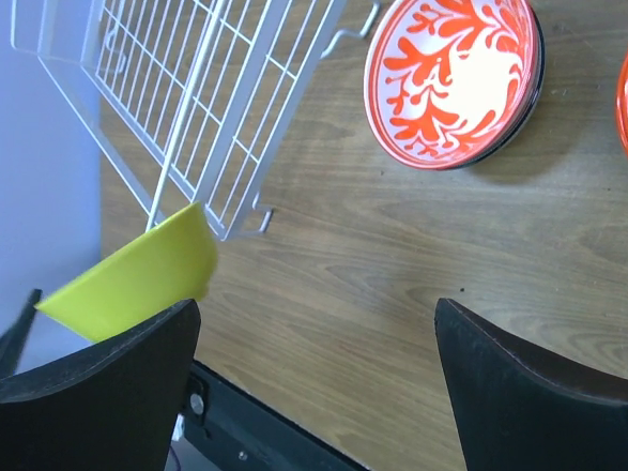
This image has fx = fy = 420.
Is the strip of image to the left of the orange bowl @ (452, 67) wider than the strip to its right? Yes
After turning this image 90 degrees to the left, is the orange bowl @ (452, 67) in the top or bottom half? Top
